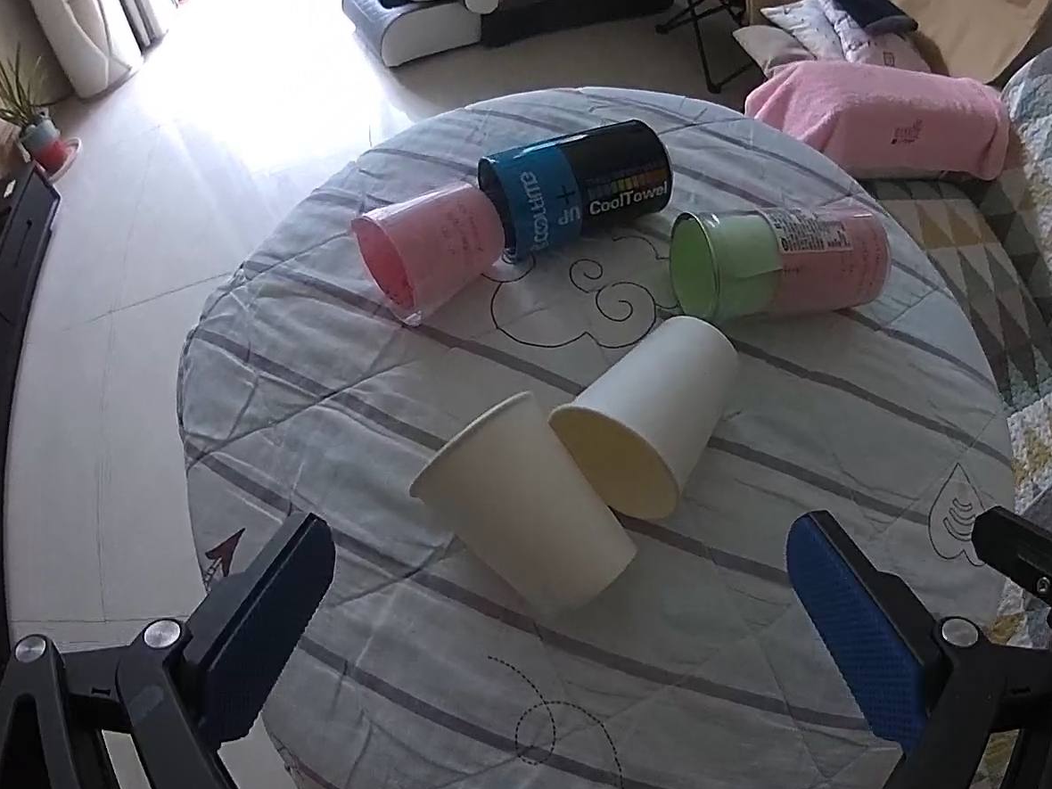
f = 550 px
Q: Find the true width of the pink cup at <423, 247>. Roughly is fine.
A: around 6 cm
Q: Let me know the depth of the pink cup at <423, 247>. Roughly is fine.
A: around 27 cm
